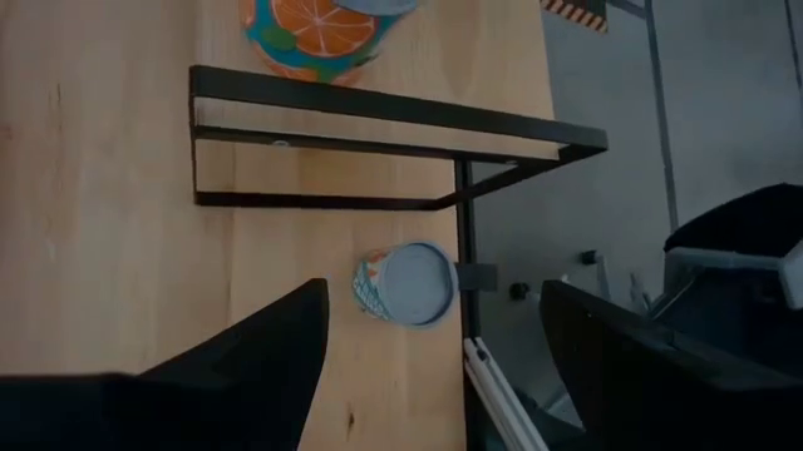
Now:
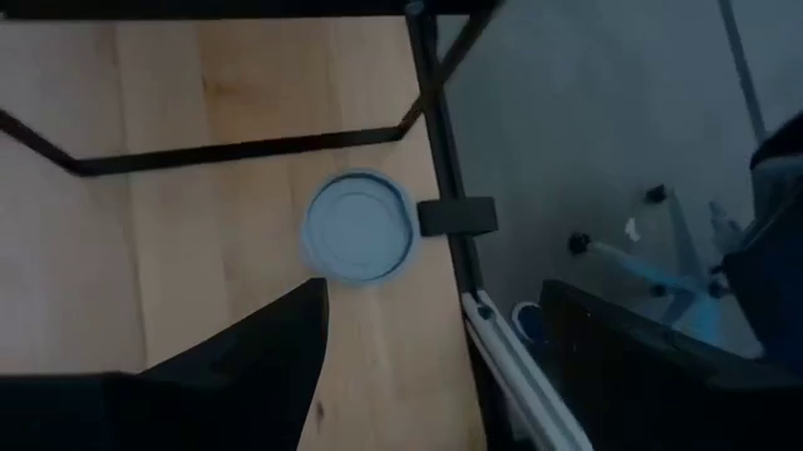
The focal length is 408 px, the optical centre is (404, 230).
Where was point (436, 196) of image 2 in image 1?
[456, 259]
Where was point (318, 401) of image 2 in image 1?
[350, 412]
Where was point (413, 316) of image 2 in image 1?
[428, 351]
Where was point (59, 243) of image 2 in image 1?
[173, 259]
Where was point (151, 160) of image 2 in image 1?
[252, 201]
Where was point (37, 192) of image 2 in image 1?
[162, 215]
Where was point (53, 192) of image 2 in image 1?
[174, 216]
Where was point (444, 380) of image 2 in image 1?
[444, 405]
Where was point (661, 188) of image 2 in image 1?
[593, 253]
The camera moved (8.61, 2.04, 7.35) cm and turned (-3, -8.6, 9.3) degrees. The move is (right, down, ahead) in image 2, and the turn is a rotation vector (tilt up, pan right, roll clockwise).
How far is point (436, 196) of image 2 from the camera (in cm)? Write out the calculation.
Same point in image 1: (456, 259)
Lens distortion: small
Without the rotation = (456, 259) rotated by (3, 8.6, -9.3) degrees = (522, 224)
Parallax in x = 522 − 436 = 86 px
Pixels from centre = 522 − 404 = 118 px
Depth = (focal length × move right − pixels from centre × move ahead) / parallax = (408 × 8.61 − 118 × 7.35) / 86 = (3512.88 − 867.3) / 86 = 2645.58 / 86 = 30.8 cm
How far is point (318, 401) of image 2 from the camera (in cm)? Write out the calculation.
Same point in image 1: (350, 412)
Lens distortion: small
Without the rotation = (350, 412) rotated by (3, 8.6, -9.3) degrees = (439, 388)
Parallax in x = 439 − 318 = 121 px
Pixels from centre = 439 − 404 = 35 px
Depth = (focal length × move right − pixels from centre × move ahead) / parallax = (408 × 8.61 − 35 × 7.35) / 121 = (3512.88 − 257.25) / 121 = 3255.63 / 121 = 26.9 cm
